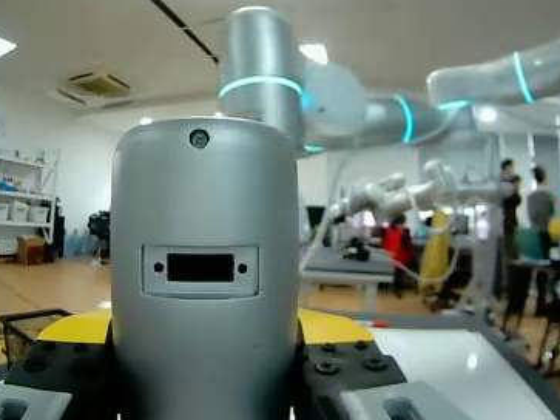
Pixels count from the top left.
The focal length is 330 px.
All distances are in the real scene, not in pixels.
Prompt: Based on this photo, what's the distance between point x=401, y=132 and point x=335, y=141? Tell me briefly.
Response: Close to 0.21 m.

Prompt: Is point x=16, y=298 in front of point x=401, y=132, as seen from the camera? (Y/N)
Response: N

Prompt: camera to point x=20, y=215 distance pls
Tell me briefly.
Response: Roughly 3.55 m.

